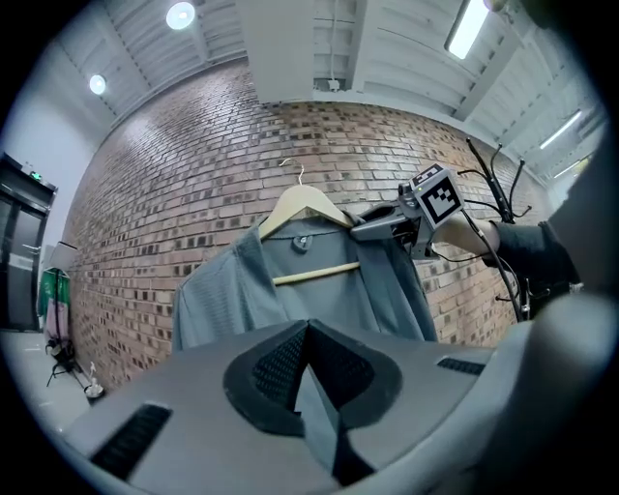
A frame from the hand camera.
Q: whats closer to the camera point (371, 253) or point (338, 189)
A: point (371, 253)
Q: Guess how far point (372, 143) is from the lens. Give it in cm. Leave out the unit.
A: 81.0
Q: Tell me how far into the scene point (302, 178) sits, measured from the camera. Give it in cm. Leave out the unit.
A: 70.4
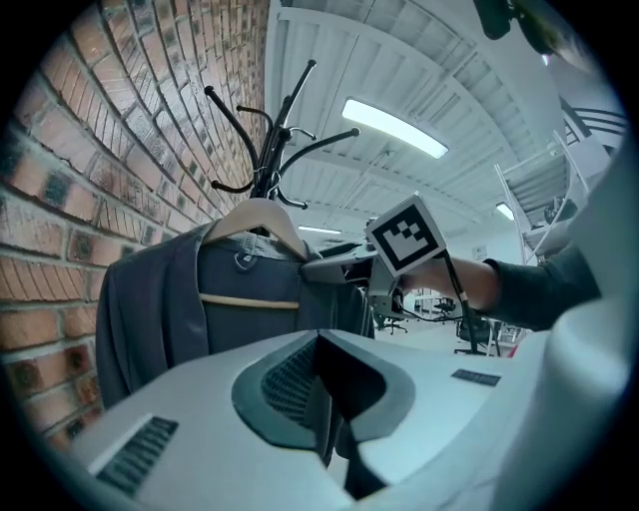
Q: whats closer to the camera point (238, 241) or point (193, 309)
A: point (193, 309)
Q: Guess how far point (276, 162) is from the lens. Give it in cm. Leave out the unit.
A: 29.6
Q: Tell me how far into the scene point (298, 137) sits, measured from the camera. Give it in cm. Leave out the unit.
A: 214.5
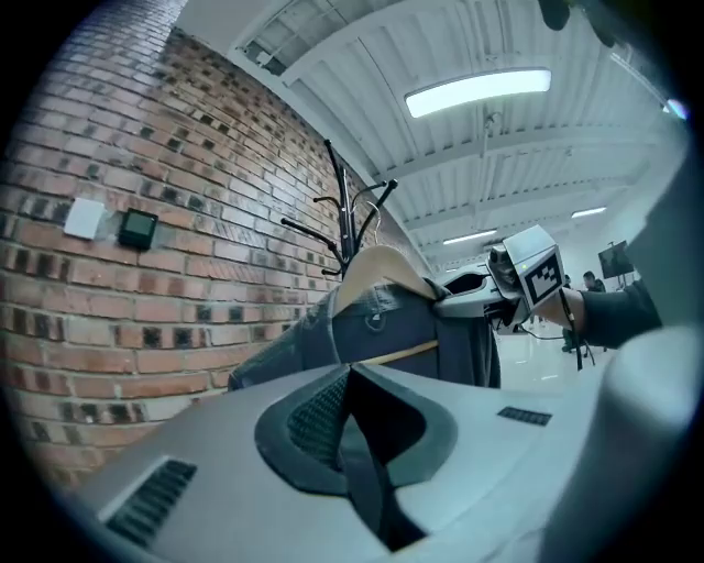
Q: whats closer to the camera point (330, 373) or point (343, 135)
A: point (330, 373)
Q: Guess how far point (375, 262) is from the lens. Give it in cm. Leave out the unit.
A: 21.7
Q: Tell me how far into the scene point (494, 294) sits, measured from the camera. Give it in cm. Leave out the unit.
A: 18.9
